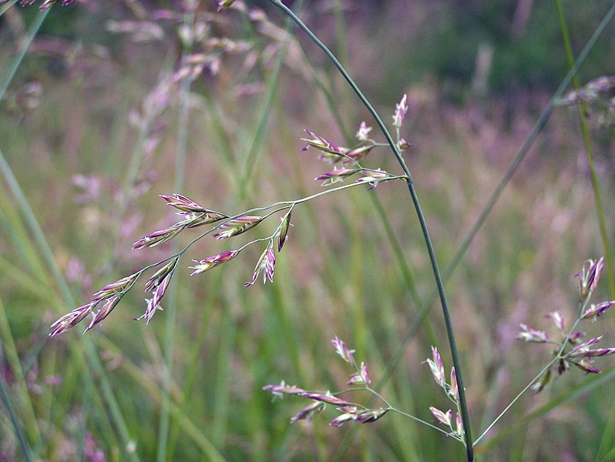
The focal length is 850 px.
In the real world, the longest dimension of the thin green stem at 543,369 is about 3.4 centimetres.
In the real world, the longest dimension of the branched inflorescence at 231,229 is about 6.9 centimetres.
The segment joining the thin green stem at 543,369 and the branched inflorescence at 231,229 has a length of 5.9 centimetres.
